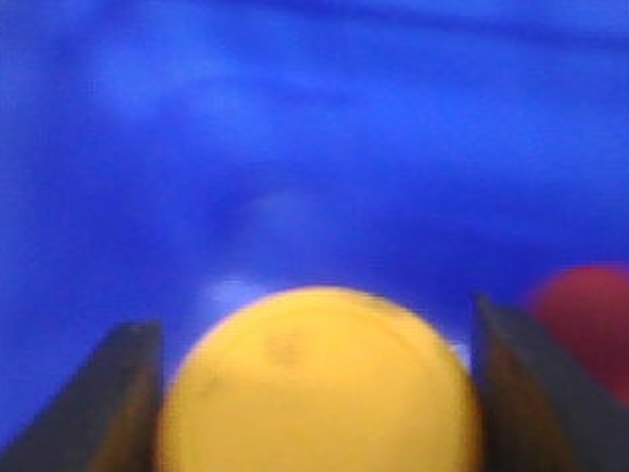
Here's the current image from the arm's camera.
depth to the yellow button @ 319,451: 99 mm
